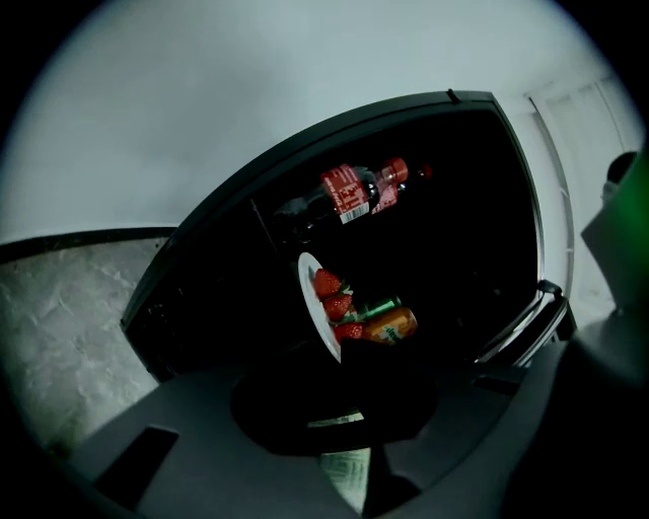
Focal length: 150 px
**How far away does the can @ [390, 325] sit from the point where this was shot?
Options: 15.1 cm | 49.3 cm | 33.2 cm | 22.4 cm**
22.4 cm

**distance camera the spot at pixel [285, 208]
Options: 6.9 cm | 13.7 cm**
13.7 cm

**Please tell me the depth of the cola bottle @ [355, 189] as seen from the camera.
Options: 12.5 cm | 6.1 cm**
12.5 cm

**What's the depth to the spot at pixel [351, 134]?
Options: 16.2 cm | 24.0 cm | 10.9 cm**
10.9 cm

**At what distance from the camera does the spot at pixel [212, 209] appear?
Options: 24.8 cm | 6.3 cm | 12.5 cm**
12.5 cm

**How far is the can @ [390, 325] to the spot at pixel [346, 180]?
Options: 21.9 cm | 10.2 cm | 15.0 cm**
21.9 cm

